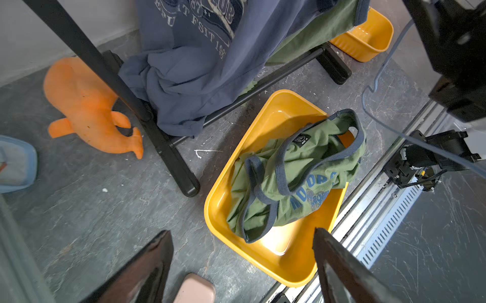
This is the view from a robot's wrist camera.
Input: Where does the orange whale toy @ (87, 105) sit, left or right, with respect to the gripper?
(A) right
(B) left
Output: B
Input: tcp to the orange whale toy @ (87, 105) along the approach axis, how far
(A) 27.1 cm
(B) 13.1 cm
(C) 6.4 cm
Output: A
